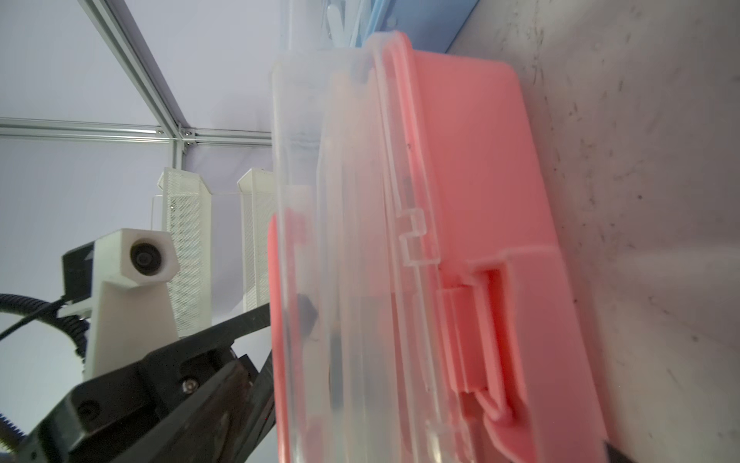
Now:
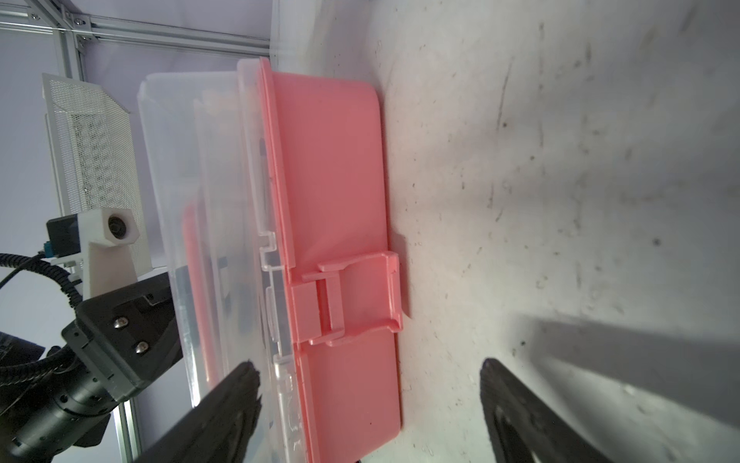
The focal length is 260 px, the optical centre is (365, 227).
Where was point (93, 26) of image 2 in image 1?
[196, 135]
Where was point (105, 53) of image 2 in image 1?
[200, 152]
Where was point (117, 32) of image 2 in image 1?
[211, 138]
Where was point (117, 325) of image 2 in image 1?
moved
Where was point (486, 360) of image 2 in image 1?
moved
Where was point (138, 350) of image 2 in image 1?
moved
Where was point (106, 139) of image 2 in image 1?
[194, 213]
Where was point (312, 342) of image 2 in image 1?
moved
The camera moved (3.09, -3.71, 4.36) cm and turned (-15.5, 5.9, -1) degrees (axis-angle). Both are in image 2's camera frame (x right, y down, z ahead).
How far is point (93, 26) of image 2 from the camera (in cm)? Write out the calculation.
Match in image 1: (196, 135)
Lens distortion: small, but non-square pixels can throw off triangulation
Estimated depth ≈ 54.0 cm
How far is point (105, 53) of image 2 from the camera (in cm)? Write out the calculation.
Match in image 1: (200, 152)
Lens distortion: small, but non-square pixels can throw off triangulation
Estimated depth ≈ 55.9 cm
